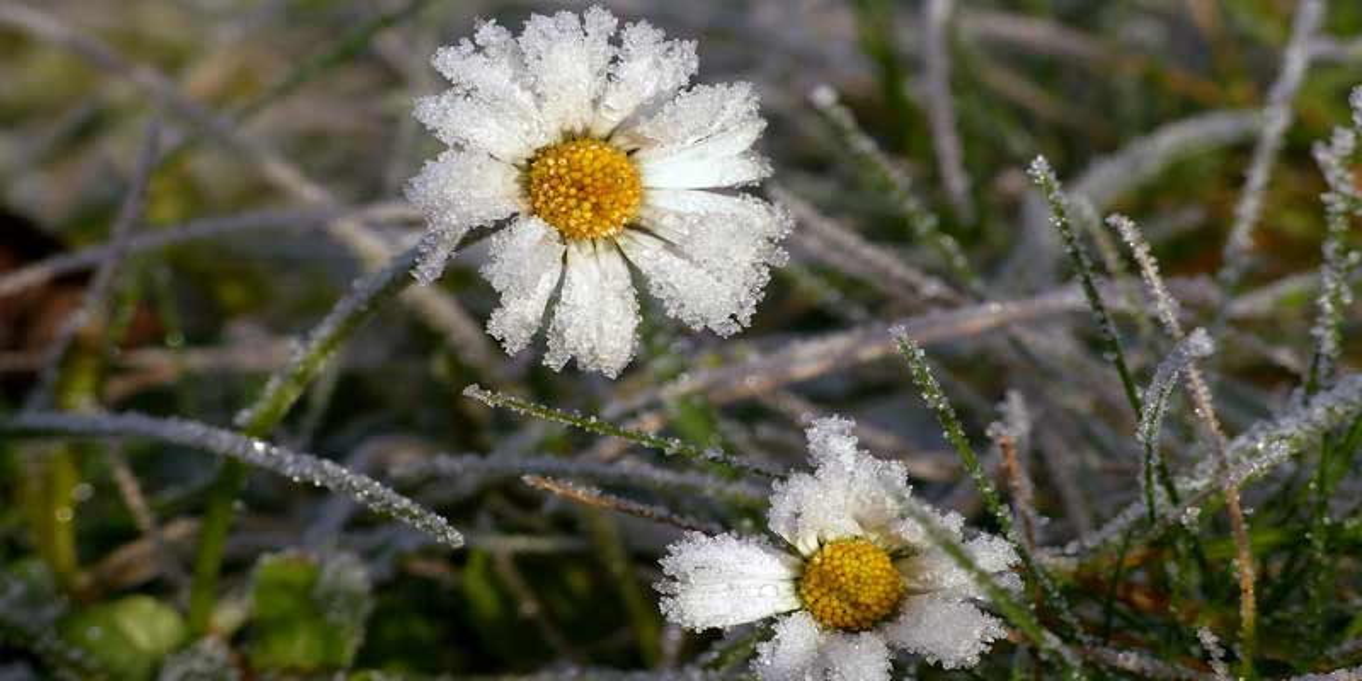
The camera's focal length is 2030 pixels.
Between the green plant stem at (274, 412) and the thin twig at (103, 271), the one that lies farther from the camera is the thin twig.
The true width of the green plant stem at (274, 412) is 0.2 cm.
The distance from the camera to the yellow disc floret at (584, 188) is 11.2 cm.
